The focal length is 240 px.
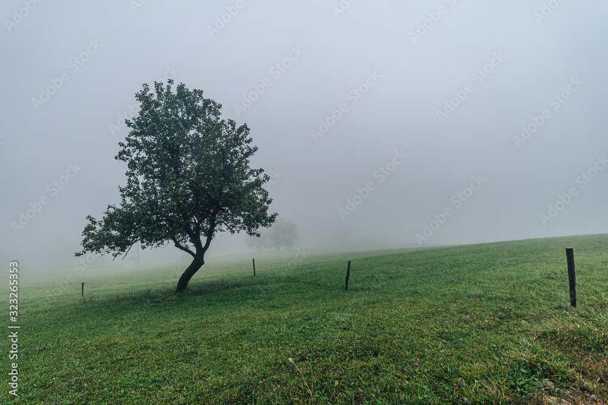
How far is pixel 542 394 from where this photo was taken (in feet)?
15.0

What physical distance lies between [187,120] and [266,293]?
1688 centimetres

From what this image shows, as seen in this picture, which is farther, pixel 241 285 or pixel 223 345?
pixel 241 285

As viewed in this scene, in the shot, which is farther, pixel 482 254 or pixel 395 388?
pixel 482 254

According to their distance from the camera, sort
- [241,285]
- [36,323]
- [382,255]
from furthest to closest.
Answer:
[382,255]
[241,285]
[36,323]

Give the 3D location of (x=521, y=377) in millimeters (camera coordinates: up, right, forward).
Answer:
(-3679, 4551, 5102)

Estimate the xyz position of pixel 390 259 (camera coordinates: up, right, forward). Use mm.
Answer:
(-6992, 10600, 29812)

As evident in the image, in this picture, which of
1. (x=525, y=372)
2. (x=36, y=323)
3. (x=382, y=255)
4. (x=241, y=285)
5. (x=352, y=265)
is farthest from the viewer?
(x=382, y=255)

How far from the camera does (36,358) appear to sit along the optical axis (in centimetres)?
971

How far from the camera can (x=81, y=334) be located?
12445 millimetres

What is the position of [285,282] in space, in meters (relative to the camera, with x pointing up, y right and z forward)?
(-7.29, -1.70, 22.30)

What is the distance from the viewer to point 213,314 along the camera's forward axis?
14.3m

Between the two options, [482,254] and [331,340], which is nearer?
[331,340]

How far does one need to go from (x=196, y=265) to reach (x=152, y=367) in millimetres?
14661

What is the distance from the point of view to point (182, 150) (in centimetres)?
2164

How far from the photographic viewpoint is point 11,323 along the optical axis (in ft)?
50.3

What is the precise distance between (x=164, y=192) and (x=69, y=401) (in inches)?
580

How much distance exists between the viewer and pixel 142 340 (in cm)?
1063

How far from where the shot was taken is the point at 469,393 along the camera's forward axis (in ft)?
16.4

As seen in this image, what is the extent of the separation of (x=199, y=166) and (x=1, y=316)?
17473 millimetres

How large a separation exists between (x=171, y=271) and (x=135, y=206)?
116 ft

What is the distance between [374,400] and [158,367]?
6992mm

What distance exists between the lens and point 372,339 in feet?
27.0
